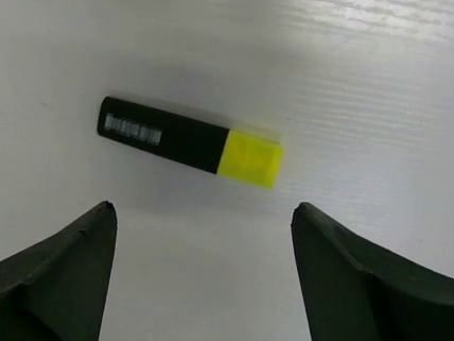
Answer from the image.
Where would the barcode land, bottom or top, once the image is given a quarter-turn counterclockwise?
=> bottom
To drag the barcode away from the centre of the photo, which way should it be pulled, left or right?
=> left
